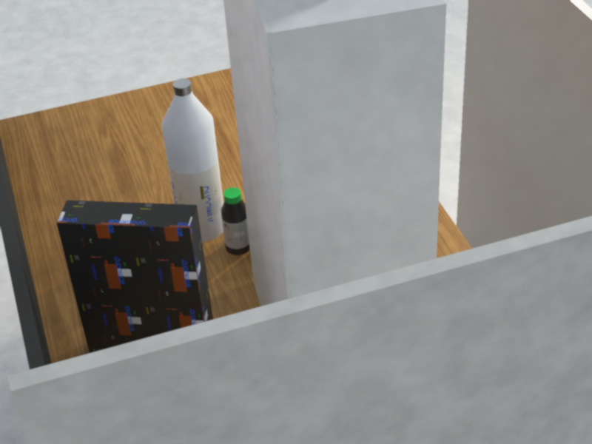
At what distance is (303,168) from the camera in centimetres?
134.1

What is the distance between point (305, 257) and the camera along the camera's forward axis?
143.4 cm

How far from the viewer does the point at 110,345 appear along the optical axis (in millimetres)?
1760

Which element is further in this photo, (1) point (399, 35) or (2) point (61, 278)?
(2) point (61, 278)

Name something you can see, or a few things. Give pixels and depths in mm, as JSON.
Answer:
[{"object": "box", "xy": [134, 268], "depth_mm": 1642}]

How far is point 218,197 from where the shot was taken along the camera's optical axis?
6.462ft

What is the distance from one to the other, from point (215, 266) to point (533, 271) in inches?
35.28

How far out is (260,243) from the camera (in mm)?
1682

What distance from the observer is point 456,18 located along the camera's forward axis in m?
3.971

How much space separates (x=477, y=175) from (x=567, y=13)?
0.698 m

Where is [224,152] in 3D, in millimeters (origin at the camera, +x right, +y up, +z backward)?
(-142, 138, -2207)

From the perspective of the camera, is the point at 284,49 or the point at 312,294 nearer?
the point at 312,294

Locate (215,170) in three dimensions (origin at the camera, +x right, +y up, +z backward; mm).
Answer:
(-140, 90, -1932)

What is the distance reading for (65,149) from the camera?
7.366 ft

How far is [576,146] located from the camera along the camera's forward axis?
2.229 metres

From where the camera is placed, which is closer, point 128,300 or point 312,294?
point 312,294

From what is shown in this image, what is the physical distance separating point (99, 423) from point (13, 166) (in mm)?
1236

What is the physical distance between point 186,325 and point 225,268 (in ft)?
0.839
